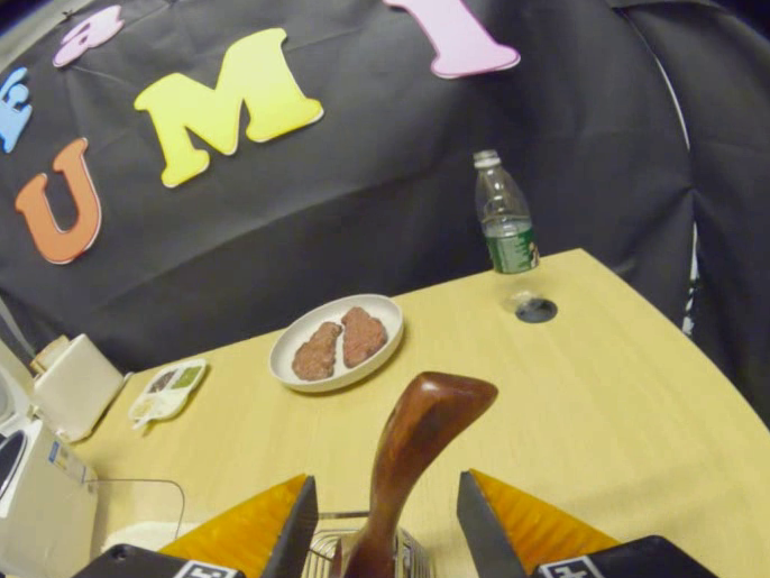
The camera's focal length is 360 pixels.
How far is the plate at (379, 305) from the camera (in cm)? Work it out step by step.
Physical span: about 20.0 cm
Opposite edges: (274, 376), (401, 313)
Span in pixels = sqrt((401 - 274)^2 + (376 - 313)^2) = 142 px
Depth = focal length * physical span / span in pixels = 360 * 20.0 / 142 = 50.7 cm
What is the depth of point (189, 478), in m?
0.365
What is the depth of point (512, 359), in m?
0.361
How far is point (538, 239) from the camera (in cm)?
62.1
